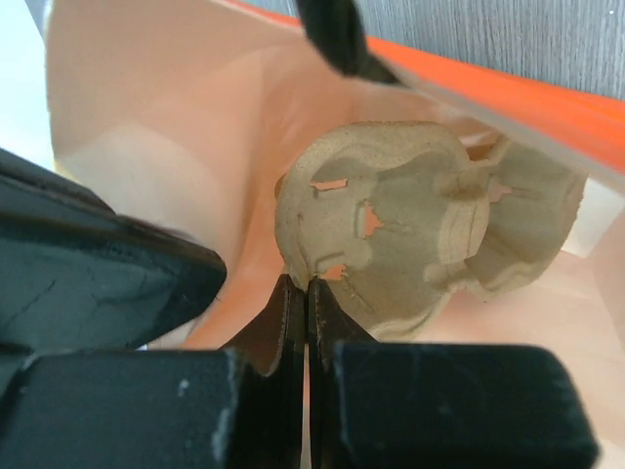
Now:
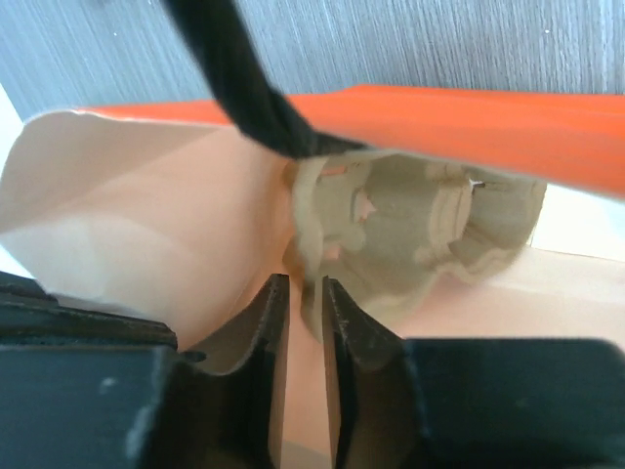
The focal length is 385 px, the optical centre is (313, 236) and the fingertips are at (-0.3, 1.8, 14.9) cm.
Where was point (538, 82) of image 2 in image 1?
[593, 67]
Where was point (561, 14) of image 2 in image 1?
out of view
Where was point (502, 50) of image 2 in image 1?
[560, 29]
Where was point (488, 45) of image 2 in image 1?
[546, 23]
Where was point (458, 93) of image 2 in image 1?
[503, 74]
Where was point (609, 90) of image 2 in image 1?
out of view
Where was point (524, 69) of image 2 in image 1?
[580, 52]
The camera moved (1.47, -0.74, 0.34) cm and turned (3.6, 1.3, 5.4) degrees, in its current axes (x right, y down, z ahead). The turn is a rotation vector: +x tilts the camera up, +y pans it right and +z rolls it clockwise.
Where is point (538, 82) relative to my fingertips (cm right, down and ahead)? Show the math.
Same point in image 1: (593, 67)
Lens distortion: small
Corrected for the turn = (593, 67) rotated by (-3.6, -1.3, -5.4) degrees = (557, 74)
Parallax in x = 557 − 538 = 19 px
Pixels from centre = 557 − 313 = 244 px
Depth = (focal length × move right − pixels from centre × move ahead) / parallax = (385 × 1.47 − 244 × 0.34) / 19 = (565.95 − 82.96) / 19 = 482.99 / 19 = 25.4 cm
Right of the camera ≈ 15.1 cm
Down from the camera ≈ -10.3 cm
From the fingertips = (right, down, depth) − fingertips = (15.1, -10.3, 25.4) − (-0.3, 1.8, 14.9) = (15.4, -12.1, 10.5) cm
Between the fingers? no
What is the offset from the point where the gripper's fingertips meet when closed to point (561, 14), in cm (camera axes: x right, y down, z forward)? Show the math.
Same point in image 1: out of view, so can't triangulate
Depth ≈ 23.0 cm
Right of the camera ≈ 15.0 cm
Down from the camera ≈ -13.5 cm
From the fingertips = (right, down, depth) − fingertips = (15.0, -13.5, 23.0) − (-0.3, 1.8, 14.9) = (15.3, -15.3, 8.1) cm
Between the fingers? no
